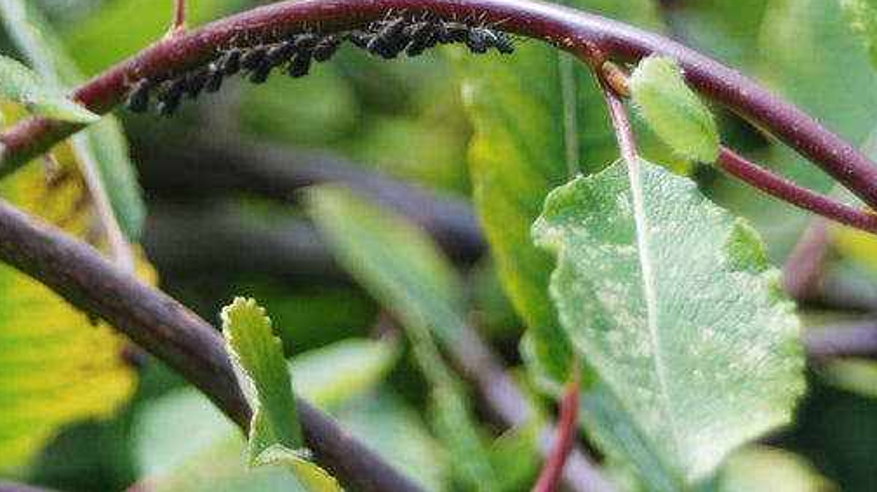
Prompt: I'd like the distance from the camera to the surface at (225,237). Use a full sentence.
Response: The camera is separated from the surface at (225,237) by 425 millimeters.

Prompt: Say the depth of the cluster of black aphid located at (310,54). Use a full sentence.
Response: Measured from the camera, the cluster of black aphid located at (310,54) is 226 millimeters away.

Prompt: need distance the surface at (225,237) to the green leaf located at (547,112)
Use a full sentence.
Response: The real-world distance between the surface at (225,237) and the green leaf located at (547,112) is approximately 165 millimeters.

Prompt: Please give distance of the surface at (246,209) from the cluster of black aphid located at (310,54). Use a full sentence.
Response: The 3D distance between the surface at (246,209) and the cluster of black aphid located at (310,54) comes to 219 millimeters.

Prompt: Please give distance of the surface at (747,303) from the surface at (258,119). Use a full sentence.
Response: The vector from the surface at (747,303) to the surface at (258,119) has a length of 257 millimeters.

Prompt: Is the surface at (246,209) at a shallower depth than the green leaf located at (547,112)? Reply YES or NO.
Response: NO

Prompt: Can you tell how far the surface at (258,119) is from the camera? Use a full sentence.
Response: Measured from the camera, the surface at (258,119) is 463 millimeters away.

